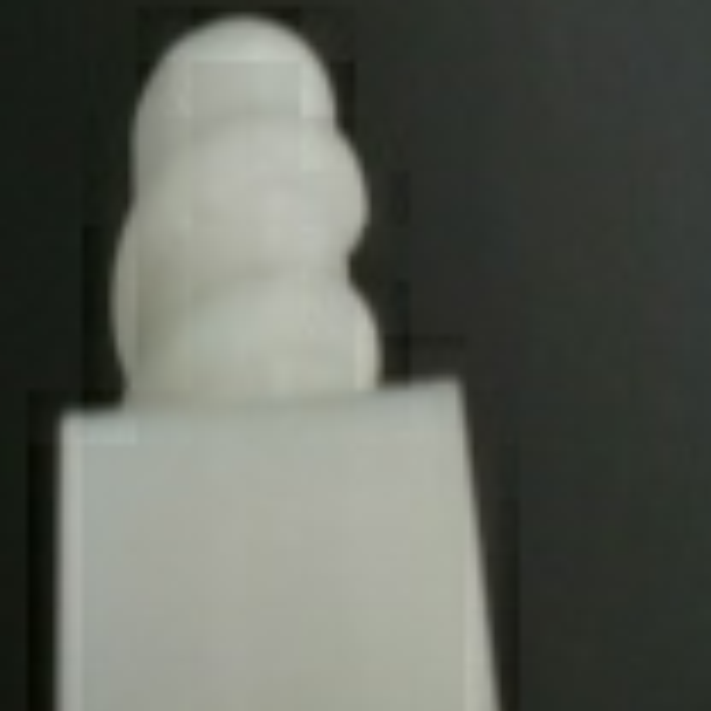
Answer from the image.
Q1. Depth of the point at (51,659) from the viewer?
A1. 6.3 inches

Q2. Estimate the distance that separates the point at (652,461) and the point at (51,659).
A2. 3.7 inches

Q3. So how far away from us is the point at (92,229) in this picture?
A3. 6.5 inches

Q4. What distance separates the point at (413,146) from the camera?
A4. 7.0 inches

